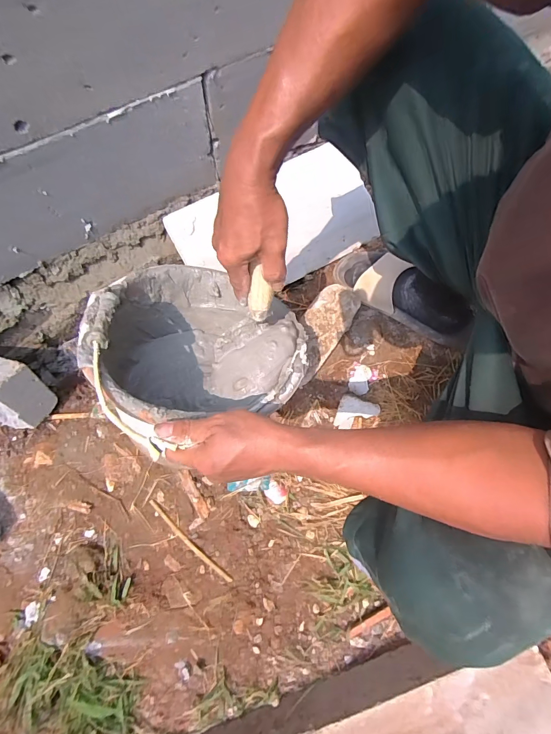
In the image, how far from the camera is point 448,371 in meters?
0.636

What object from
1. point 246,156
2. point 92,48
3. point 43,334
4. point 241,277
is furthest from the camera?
point 43,334

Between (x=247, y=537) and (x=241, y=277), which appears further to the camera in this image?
(x=247, y=537)

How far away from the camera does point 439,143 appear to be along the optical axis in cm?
33.7

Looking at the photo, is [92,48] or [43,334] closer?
[92,48]

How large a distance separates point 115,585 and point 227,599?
177 mm

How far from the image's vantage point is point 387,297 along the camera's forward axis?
0.618m

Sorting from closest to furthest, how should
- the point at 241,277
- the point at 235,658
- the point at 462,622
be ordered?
the point at 462,622, the point at 241,277, the point at 235,658

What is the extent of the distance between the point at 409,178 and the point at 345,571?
0.551m

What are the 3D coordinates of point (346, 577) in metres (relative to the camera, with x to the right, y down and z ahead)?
(0.111, 0.330, 0.557)

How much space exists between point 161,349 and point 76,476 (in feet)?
0.868

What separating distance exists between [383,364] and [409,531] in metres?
0.387

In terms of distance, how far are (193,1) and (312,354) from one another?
466 millimetres

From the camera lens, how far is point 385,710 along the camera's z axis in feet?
1.433

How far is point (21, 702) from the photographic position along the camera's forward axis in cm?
51.9

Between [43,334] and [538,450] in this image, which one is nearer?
[538,450]

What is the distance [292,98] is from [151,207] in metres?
0.461

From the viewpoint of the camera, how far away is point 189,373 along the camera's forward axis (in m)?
0.520

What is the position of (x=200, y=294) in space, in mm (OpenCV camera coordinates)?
(-117, -113, 552)

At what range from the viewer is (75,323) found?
0.725 meters

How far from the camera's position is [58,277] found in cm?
65.3

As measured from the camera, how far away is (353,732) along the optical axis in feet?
1.448

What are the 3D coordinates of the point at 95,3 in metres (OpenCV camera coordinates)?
(-0.189, -0.382, 0.373)
